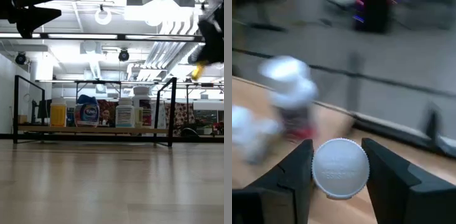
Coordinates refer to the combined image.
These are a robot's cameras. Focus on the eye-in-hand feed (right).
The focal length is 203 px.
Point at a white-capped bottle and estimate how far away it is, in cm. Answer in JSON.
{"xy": [341, 168], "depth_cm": 9.0}
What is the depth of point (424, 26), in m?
2.411
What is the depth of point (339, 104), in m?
1.580
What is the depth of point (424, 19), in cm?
253.0
